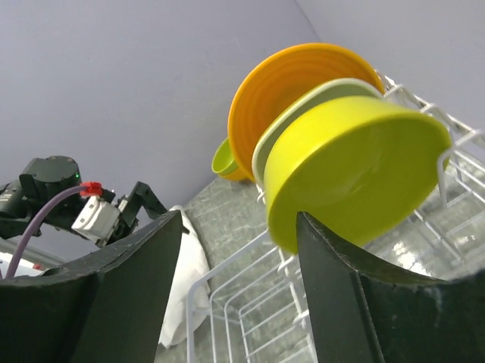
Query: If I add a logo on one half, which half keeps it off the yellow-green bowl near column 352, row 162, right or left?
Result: Left.
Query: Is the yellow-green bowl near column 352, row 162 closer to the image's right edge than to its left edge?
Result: Yes.
